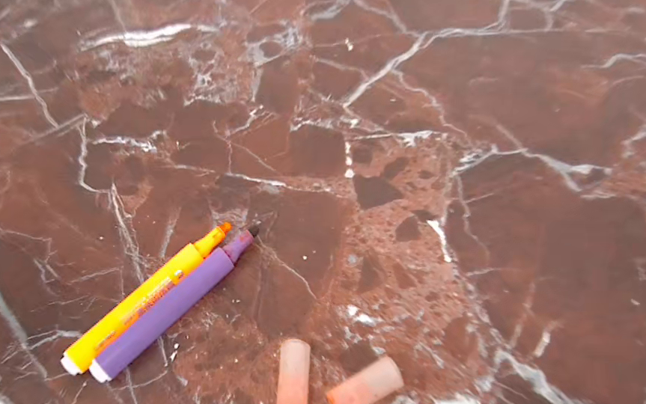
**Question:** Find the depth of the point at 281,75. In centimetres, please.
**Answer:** 39.0 centimetres.

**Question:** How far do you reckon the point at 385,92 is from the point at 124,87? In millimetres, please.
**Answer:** Roughly 205 millimetres in a straight line.

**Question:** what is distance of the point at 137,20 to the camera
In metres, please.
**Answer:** 0.455 metres, roughly.

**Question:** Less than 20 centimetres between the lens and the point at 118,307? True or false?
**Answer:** false

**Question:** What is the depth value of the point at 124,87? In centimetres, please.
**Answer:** Somewhere near 40.7 centimetres.

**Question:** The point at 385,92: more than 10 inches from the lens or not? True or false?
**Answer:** true

